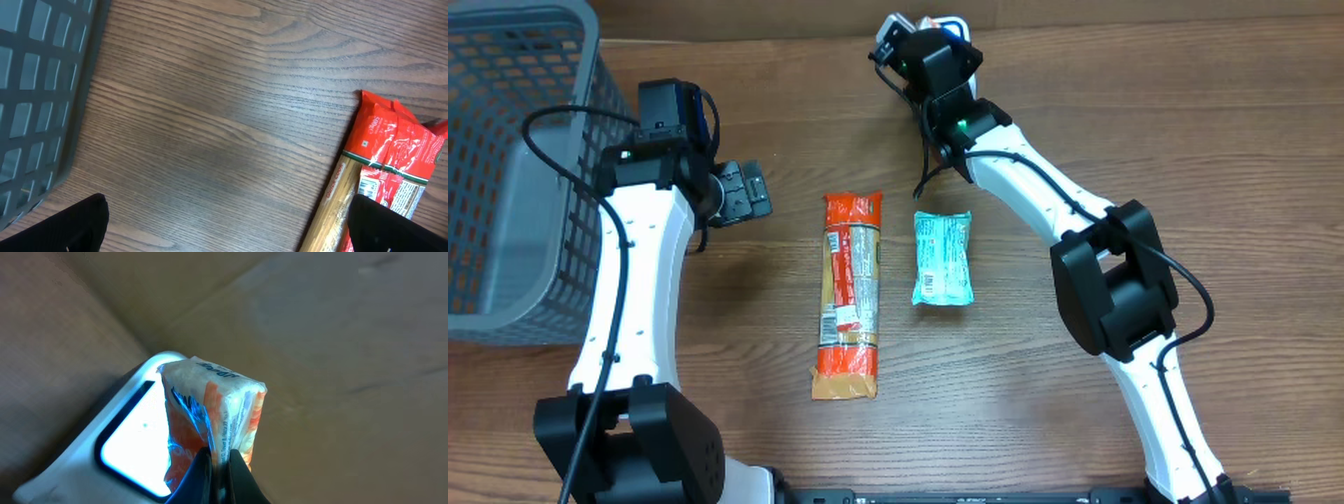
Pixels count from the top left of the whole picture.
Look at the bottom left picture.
1. The small orange-and-white packet @ (215, 415) — depth? A rough figure will do. Reply in plain English.
That's 82mm.
2. What distance is pixel (79, 467) from the camera at? A rough figure will do. Reply in plain English.
I'd estimate 122mm.
3. Find the distance between pixel (352, 357) and the camera. A rough figure will do. Reply in plain English.
About 194mm from the camera.
4. the depth at pixel (208, 263)? A rough figure will do. Reply in plain English.
It's about 191mm away.
